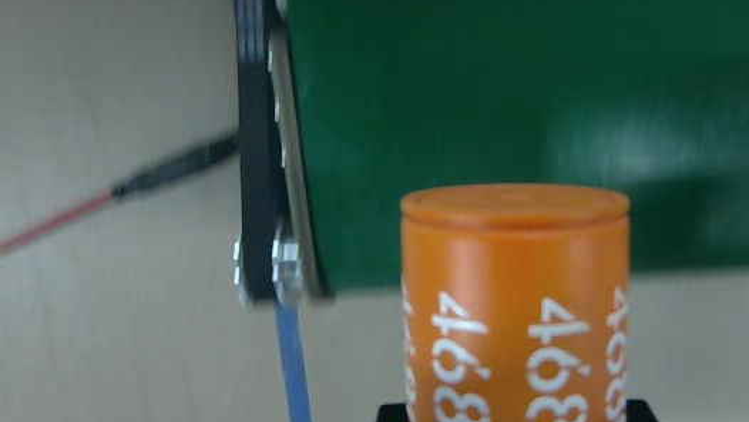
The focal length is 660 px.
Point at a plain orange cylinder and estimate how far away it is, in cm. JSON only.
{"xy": [517, 267], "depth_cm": 11.3}
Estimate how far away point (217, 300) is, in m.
0.290
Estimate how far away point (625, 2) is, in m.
0.184
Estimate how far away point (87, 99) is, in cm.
27.7
